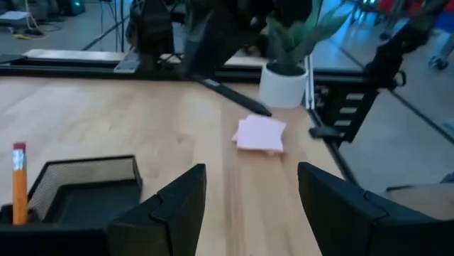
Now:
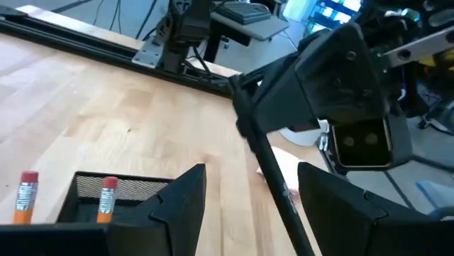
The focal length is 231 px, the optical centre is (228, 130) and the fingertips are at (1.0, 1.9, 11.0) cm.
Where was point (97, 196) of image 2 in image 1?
[74, 182]
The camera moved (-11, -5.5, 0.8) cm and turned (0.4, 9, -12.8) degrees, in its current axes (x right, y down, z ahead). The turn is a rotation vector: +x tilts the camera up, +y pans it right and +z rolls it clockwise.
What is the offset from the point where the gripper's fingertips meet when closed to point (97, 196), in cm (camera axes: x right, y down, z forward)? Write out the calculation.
In image 1: (74, 182)
Lens distortion: small
With the camera's turn undone = (74, 182) rotated by (-0.4, -9, 12.8) degrees = (5, 146)
Shift in x = 5 - 97 = -92 px
Pixels from centre = 5 - 228 = -223 px
Depth = (focal length × move right - pixels from centre × move ahead) / shift = (231 × (-11) - (-223) × 0.8) / (-92) = (-2541 - (-178.4)) / (-92) = -2362.6 / (-92) = 25.7 cm
Right of the camera ≈ -14.8 cm
Down from the camera ≈ 7.4 cm
Offset = (right, down, depth) - fingertips = (-14.8, 7.4, 25.7) - (1.0, 1.9, 11.0) = (-15.8, 5.5, 14.7) cm
Between the fingers? no
